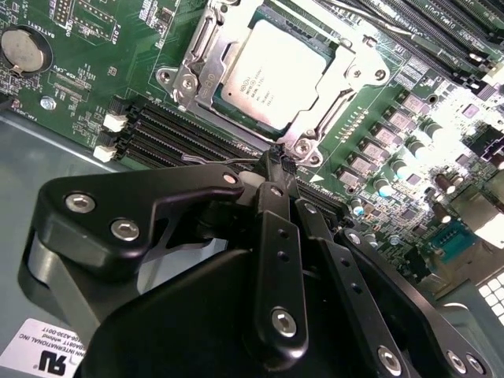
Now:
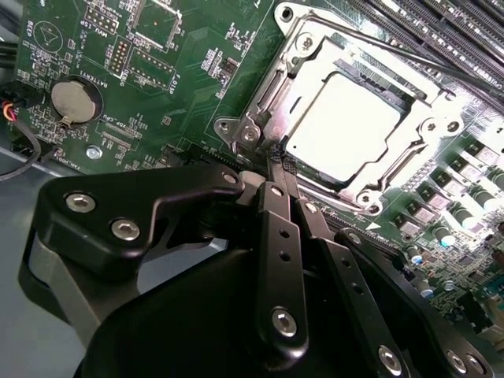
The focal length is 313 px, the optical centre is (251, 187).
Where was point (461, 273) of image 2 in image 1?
[405, 227]
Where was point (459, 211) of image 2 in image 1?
[396, 162]
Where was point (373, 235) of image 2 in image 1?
[317, 187]
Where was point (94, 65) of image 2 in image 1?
[40, 15]
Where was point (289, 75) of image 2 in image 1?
[218, 22]
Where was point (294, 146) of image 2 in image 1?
[230, 94]
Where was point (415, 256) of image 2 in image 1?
[356, 207]
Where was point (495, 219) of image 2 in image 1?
[431, 171]
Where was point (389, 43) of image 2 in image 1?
out of view
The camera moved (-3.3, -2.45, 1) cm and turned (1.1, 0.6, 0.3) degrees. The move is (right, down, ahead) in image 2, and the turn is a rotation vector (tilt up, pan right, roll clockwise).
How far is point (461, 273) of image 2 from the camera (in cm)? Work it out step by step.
Same point in image 1: (405, 227)
Lens distortion: small
Without the rotation = (405, 227) rotated by (-1.1, -0.6, -0.3) degrees = (402, 232)
Disparity in x = 402 - 461 = -59 px
Pixels from centre = 402 - 251 = 151 px
Depth = (focal length * move right - pixels from centre * move ahead) / disparity = (313 * (-3.3) - 151 * 1) / (-59) = (-1032.9 - 151) / (-59) = -1183.9 / (-59) = 20.1 cm
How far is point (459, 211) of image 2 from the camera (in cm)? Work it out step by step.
Same point in image 1: (396, 162)
Lens distortion: small
Without the rotation = (396, 162) rotated by (-1.1, -0.6, -0.3) degrees = (392, 167)
Disparity in x = 392 - 459 = -67 px
Pixels from centre = 392 - 251 = 141 px
Depth = (focal length * move right - pixels from centre * move ahead) / disparity = (313 * (-3.3) - 141 * 1) / (-67) = (-1032.9 - 141) / (-67) = -1173.9 / (-67) = 17.5 cm
